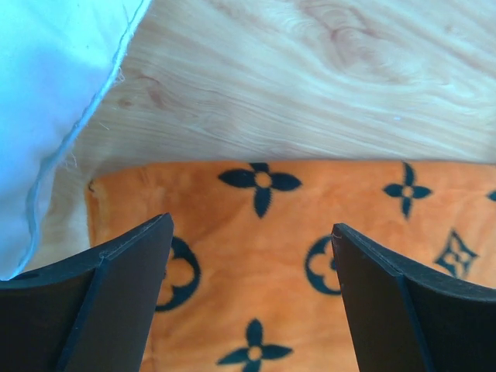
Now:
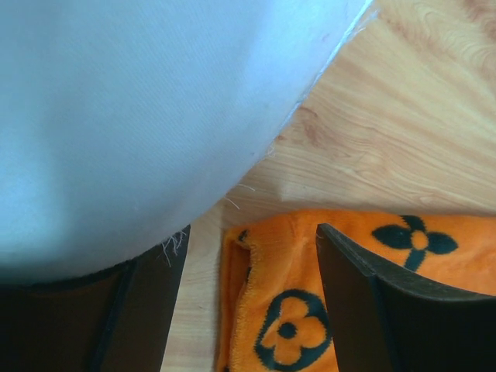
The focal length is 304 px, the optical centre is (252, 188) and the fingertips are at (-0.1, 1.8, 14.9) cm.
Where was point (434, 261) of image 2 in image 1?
[283, 198]
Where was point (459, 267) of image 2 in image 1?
[311, 204]
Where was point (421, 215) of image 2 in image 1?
[269, 162]
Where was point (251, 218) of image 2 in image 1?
[105, 175]
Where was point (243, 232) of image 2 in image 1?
[92, 185]
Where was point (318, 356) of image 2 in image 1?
[190, 293]
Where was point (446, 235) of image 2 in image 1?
[289, 175]
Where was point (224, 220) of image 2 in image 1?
[83, 179]
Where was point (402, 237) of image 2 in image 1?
[246, 178]
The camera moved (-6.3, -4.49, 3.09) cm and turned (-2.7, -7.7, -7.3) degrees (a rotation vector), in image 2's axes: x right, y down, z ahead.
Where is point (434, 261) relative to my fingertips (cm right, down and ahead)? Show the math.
Same point in image 1: (283, 198)
Lens distortion: small
With the camera's turn undone = (283, 198) rotated by (2.7, 7.7, 7.3) degrees = (324, 190)
Parallax in x = 324 - 434 = -110 px
Pixels from centre = 324 - 252 = 72 px
Depth = (focal length × move right - pixels from centre × move ahead) / parallax = (304 × (-6.3) - 72 × 3.09) / (-110) = (-1915.2 - 222.48) / (-110) = -2137.68 / (-110) = 19.4 cm
Right of the camera = (x - centre x) × depth / focal length = (434 - 252) × 19.4 / 304 = 11.6 cm
Down from the camera = (y - centre y) × depth / focal length = (261 - 188) × 19.4 / 304 = 4.7 cm
From the fingertips = (right, down, depth) - fingertips = (11.6, 4.7, 19.4) - (-0.1, 1.8, 14.9) = (11.7, 2.9, 4.5) cm
Between the fingers? no
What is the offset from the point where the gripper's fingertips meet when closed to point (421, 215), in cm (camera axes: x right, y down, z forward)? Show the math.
Same point in image 1: (269, 162)
Lens distortion: small
With the camera's turn undone = (269, 162) rotated by (2.7, 7.7, 7.3) degrees = (315, 152)
Parallax in x = 315 - 421 = -106 px
Pixels from centre = 315 - 252 = 63 px
Depth = (focal length × move right - pixels from centre × move ahead) / parallax = (304 × (-6.3) - 63 × 3.09) / (-106) = (-1915.2 - 194.67) / (-106) = -2109.87 / (-106) = 19.9 cm
Right of the camera ≈ 11.2 cm
Down from the camera ≈ 1.8 cm
From the fingertips = (right, down, depth) - fingertips = (11.2, 1.8, 19.9) - (-0.1, 1.8, 14.9) = (11.3, 0.0, 5.0) cm
Between the fingers? no
